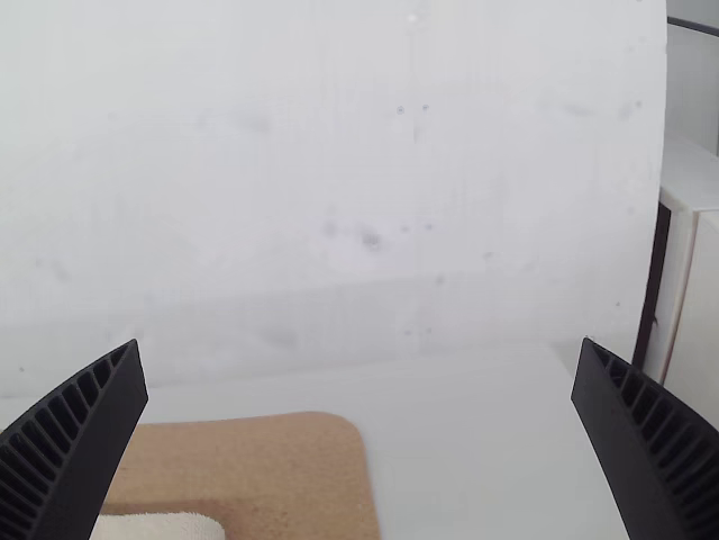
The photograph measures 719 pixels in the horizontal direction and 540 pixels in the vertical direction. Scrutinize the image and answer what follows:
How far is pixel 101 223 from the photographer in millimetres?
707

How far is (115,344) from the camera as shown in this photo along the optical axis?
2.588 feet

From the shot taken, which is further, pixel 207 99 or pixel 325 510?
pixel 207 99

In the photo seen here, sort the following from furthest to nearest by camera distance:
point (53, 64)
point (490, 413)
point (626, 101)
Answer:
point (626, 101), point (53, 64), point (490, 413)

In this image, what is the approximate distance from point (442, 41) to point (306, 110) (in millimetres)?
177

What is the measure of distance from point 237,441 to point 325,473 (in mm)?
76

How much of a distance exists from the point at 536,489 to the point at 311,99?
1.603ft

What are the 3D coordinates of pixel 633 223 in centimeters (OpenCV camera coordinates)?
(37.8, -8.6, 80.6)

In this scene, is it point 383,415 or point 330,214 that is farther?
point 330,214

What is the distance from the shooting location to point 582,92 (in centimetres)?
70.7

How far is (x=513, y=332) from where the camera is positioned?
0.855 metres

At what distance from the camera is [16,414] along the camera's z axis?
47.9 centimetres

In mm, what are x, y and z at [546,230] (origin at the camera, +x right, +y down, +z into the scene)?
(236, -71, 789)

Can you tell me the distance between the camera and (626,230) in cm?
80.8

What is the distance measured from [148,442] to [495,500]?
26.2cm

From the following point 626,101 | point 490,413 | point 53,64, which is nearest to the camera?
point 490,413

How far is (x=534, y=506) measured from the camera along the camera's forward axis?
1.203 feet

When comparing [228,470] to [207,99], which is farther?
[207,99]

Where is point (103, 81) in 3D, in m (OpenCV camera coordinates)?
(-0.309, -0.237, 0.627)

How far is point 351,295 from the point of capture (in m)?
0.797

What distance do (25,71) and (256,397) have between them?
19.41 inches

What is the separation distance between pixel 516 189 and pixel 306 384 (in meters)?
0.401

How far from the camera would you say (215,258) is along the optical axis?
750 millimetres
